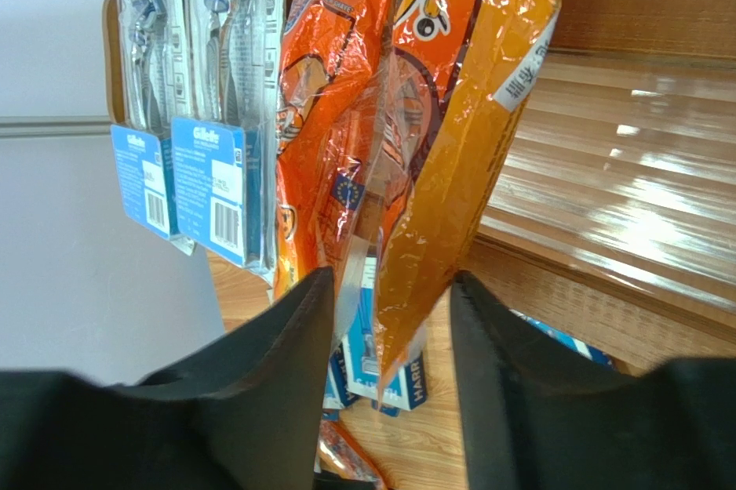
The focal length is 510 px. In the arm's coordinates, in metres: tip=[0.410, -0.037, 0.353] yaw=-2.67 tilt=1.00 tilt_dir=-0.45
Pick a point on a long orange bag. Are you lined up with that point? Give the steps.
Long orange bag: pixel (476, 15)
Spot straight below the gripper: (477, 246)
Error right in the image ≈ 0.035 m
Error up in the image ≈ 0.065 m
Image right, in the arm's axes = (cos(yaw), sin(yaw)) = (cos(-2.67), sin(-2.67)) = (-0.891, -0.454)
Image up, in the arm's axes = (-sin(yaw), cos(yaw)) = (0.454, -0.891)
Move = error right · image right + error up · image up = 0.035 · (-0.891, -0.454) + 0.065 · (0.454, -0.891) = (-0.002, -0.074) m
Goal = tip + move = (0.410, -0.037) + (-0.002, -0.074) = (0.408, -0.111) m
Distance to move = √((-0.002)² + (-0.074)²) = 0.074 m
Lined up (within 0.02 m)? 0.074 ≥ 0.02, so no
